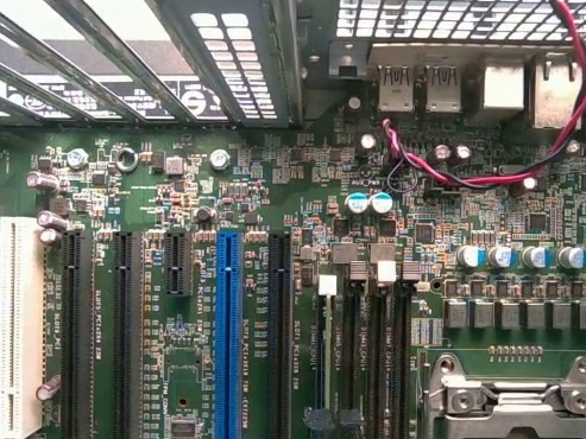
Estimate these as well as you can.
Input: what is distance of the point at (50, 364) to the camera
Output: 19.3 centimetres
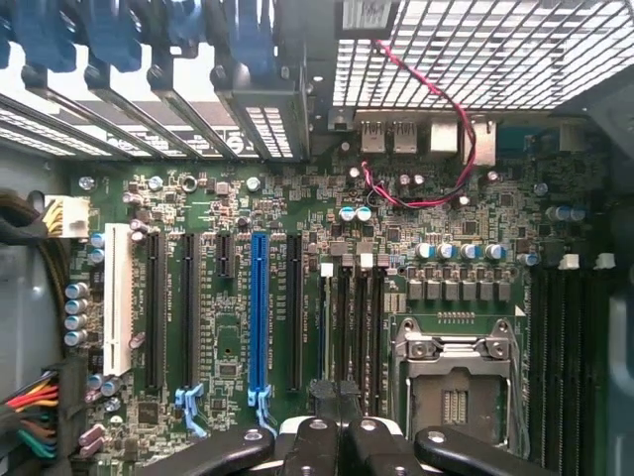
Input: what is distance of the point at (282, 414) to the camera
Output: 23.3 centimetres
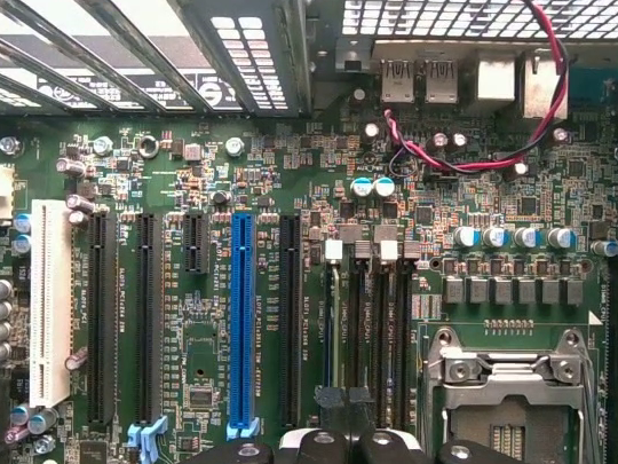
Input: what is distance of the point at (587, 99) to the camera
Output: 19.1 centimetres
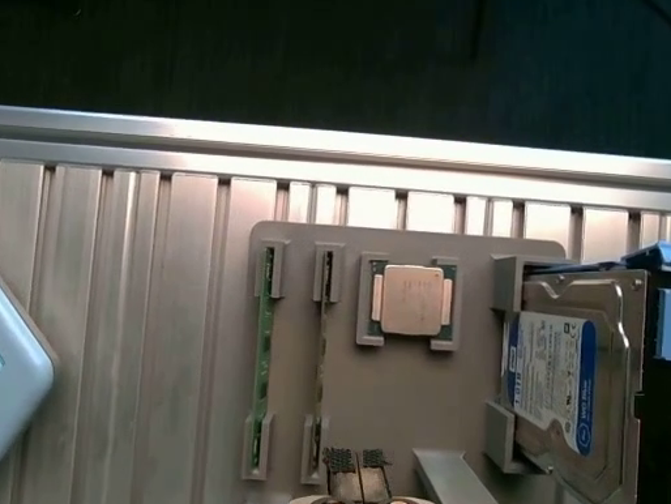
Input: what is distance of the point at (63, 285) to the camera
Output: 34.2 centimetres
